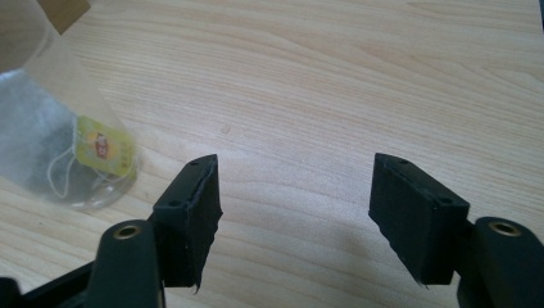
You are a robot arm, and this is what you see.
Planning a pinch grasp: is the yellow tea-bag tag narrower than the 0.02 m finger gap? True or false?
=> False
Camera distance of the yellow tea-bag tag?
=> 0.134 m
